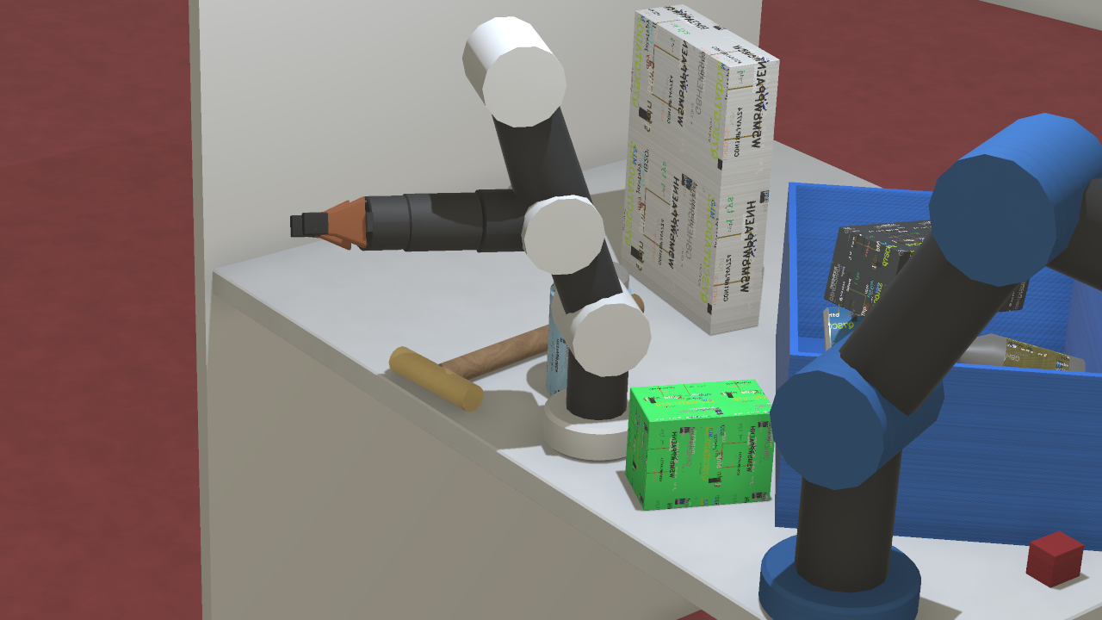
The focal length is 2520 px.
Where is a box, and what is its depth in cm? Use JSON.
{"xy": [698, 166], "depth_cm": 255.7}
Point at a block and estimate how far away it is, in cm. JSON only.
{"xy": [1055, 559], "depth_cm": 215.3}
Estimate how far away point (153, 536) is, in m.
3.553
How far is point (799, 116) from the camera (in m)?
5.195
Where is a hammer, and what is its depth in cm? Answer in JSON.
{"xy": [470, 365], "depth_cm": 246.5}
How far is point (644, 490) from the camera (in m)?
2.251
